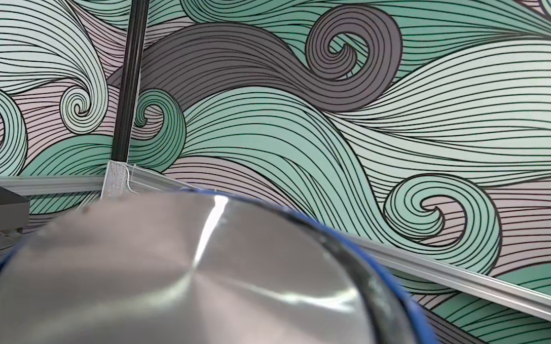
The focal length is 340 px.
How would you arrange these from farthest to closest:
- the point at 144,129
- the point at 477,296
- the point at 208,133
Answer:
the point at 144,129, the point at 208,133, the point at 477,296

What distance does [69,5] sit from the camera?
0.591 meters

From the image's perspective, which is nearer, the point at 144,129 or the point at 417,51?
the point at 417,51

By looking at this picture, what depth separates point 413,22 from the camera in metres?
0.617

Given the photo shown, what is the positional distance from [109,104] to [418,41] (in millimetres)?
599

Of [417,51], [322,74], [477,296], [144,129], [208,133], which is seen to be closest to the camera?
[477,296]

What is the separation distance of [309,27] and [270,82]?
108mm

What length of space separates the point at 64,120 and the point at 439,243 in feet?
2.320

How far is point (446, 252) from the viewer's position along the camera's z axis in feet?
2.025

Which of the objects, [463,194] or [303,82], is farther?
[303,82]

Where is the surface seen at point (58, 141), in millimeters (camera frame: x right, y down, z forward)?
(-440, -61, 617)

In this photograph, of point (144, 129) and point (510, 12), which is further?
point (144, 129)

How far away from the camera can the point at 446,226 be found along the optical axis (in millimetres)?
616

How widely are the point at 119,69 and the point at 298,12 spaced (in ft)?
1.308

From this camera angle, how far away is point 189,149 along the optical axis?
74.2 centimetres

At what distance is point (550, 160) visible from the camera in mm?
580

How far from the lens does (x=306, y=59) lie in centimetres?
66.5

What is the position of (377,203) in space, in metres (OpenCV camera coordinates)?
(0.163, 0.053, 0.642)

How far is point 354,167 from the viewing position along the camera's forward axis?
65.0 centimetres

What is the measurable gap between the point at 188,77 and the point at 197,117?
8.6cm

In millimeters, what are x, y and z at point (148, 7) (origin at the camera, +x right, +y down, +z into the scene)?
(-290, -352, 751)

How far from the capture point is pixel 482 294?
0.577m

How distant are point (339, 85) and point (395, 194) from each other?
19.5 cm
